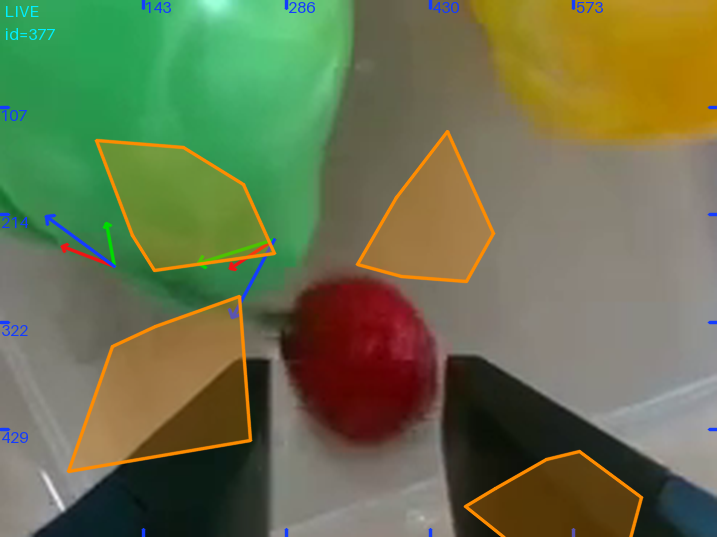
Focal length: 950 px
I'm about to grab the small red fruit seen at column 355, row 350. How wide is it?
18 millimeters

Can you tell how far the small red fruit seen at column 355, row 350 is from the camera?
116 millimeters

